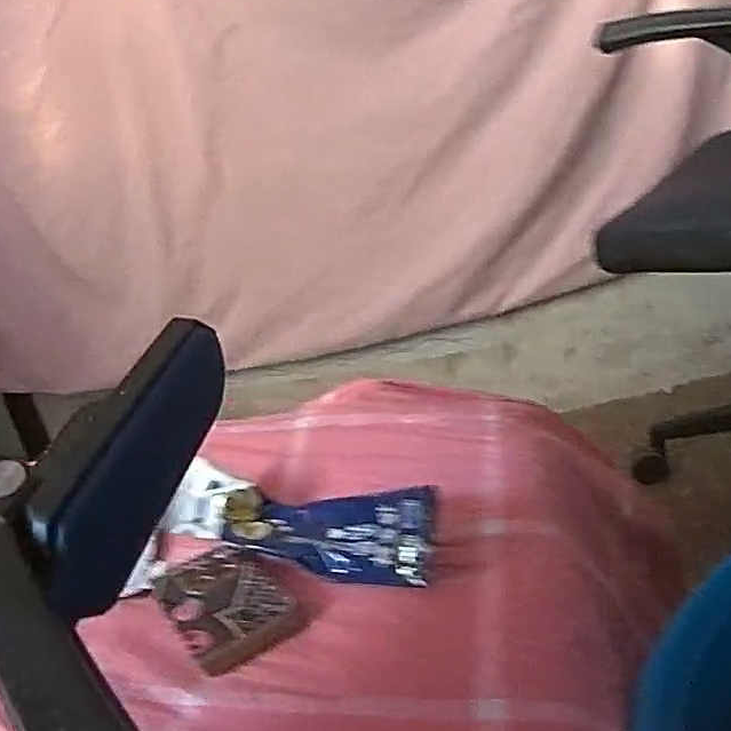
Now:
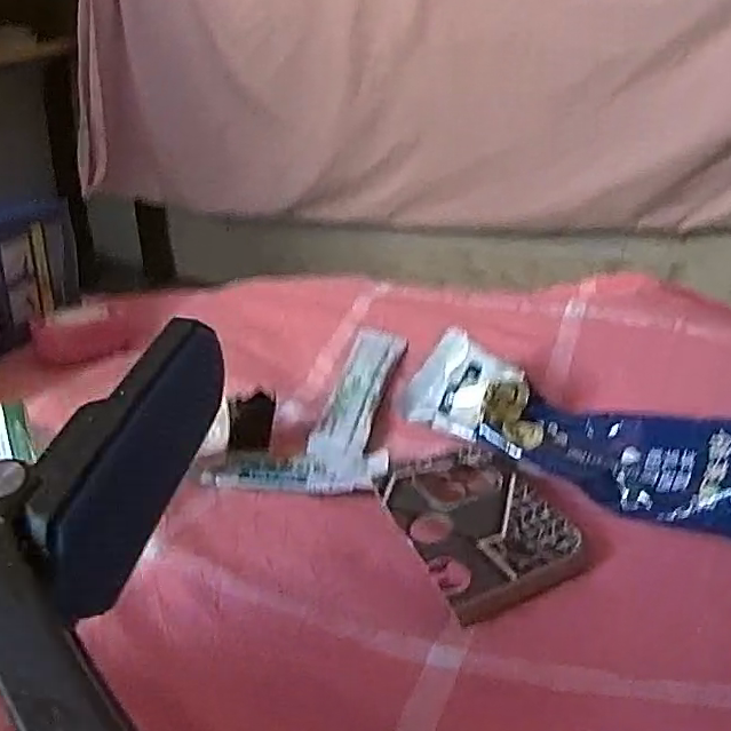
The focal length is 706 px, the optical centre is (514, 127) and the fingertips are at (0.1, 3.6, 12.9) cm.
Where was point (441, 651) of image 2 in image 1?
[190, 694]
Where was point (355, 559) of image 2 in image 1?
[133, 640]
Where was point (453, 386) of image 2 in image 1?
[203, 501]
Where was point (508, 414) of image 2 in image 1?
[243, 516]
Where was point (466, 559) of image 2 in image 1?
[209, 628]
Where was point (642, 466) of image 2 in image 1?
[344, 540]
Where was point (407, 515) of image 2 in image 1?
[170, 603]
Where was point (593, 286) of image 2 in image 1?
[332, 397]
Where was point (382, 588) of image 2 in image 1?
[150, 657]
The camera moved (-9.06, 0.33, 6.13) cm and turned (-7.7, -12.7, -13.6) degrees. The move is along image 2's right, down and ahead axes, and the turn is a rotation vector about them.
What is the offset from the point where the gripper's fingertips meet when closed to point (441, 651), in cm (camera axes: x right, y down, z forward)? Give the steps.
Match in image 1: (190, 694)
Lens distortion: too large to triangulate
Depth by eye ≈ 15.1 cm
Right of the camera ≈ -2.0 cm
Down from the camera ≈ 14.2 cm
From the fingertips = (right, down, depth) − fingertips = (-2.0, 14.2, 15.1) − (0.1, 3.6, 12.9) = (-2.1, 10.6, 2.2) cm
Between the fingers? no
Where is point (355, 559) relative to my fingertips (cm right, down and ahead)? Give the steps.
Match in image 1: (133, 640)
Lens distortion: too large to triangulate
Depth by eye ≈ 18.7 cm
Right of the camera ≈ -5.0 cm
Down from the camera ≈ 13.6 cm
From the fingertips = (right, down, depth) − fingertips = (-5.0, 13.6, 18.7) − (0.1, 3.6, 12.9) = (-5.1, 10.0, 5.8) cm
Between the fingers? no
